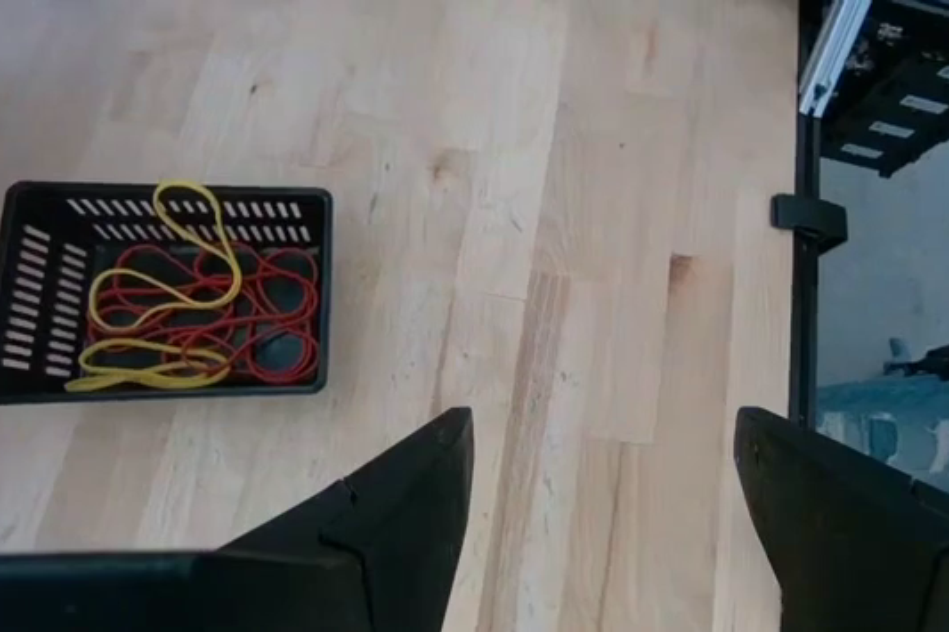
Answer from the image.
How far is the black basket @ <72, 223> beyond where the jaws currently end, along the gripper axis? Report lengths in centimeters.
Looks like 21.1 centimetres.

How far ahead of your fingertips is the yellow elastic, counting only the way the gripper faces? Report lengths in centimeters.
The yellow elastic is 18.2 centimetres ahead.

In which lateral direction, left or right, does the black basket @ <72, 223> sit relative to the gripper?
Hmm, left.

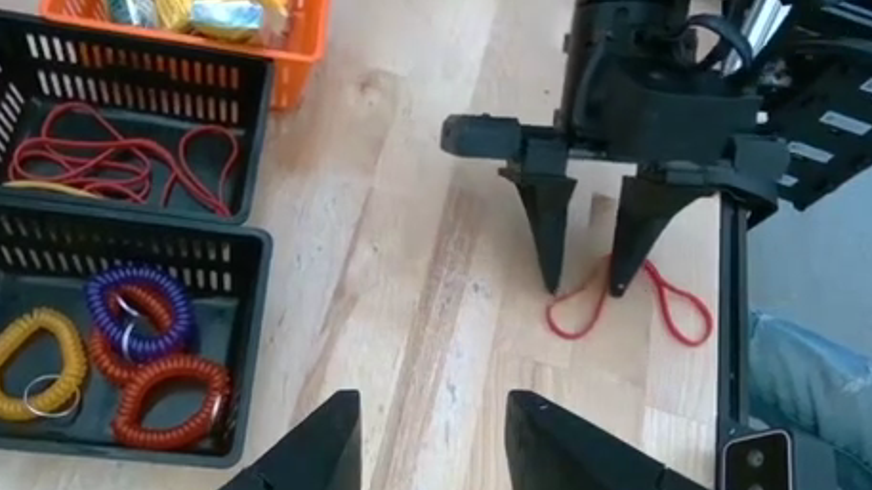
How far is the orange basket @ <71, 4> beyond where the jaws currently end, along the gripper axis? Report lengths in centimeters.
Looks like 28.5 centimetres.

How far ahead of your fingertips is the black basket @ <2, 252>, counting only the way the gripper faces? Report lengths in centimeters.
The black basket @ <2, 252> is 19.9 centimetres ahead.

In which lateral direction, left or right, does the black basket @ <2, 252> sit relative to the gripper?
Hmm, left.

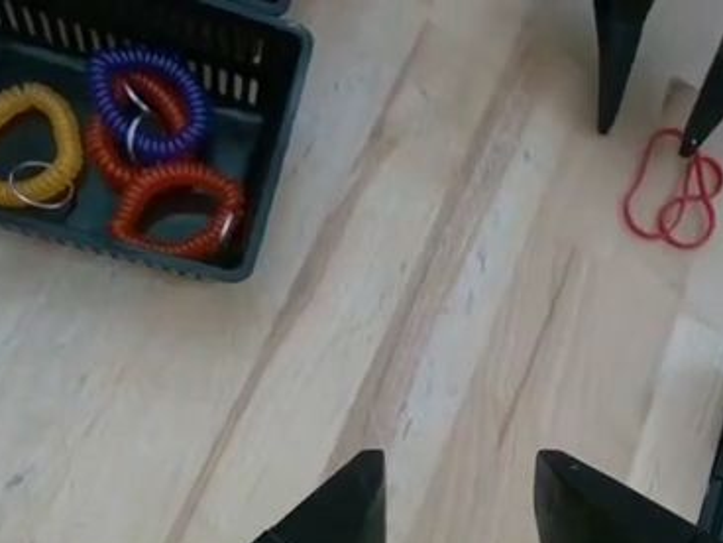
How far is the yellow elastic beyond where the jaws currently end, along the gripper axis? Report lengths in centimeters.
Looks like 19.0 centimetres.

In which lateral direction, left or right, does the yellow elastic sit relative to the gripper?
Hmm, left.

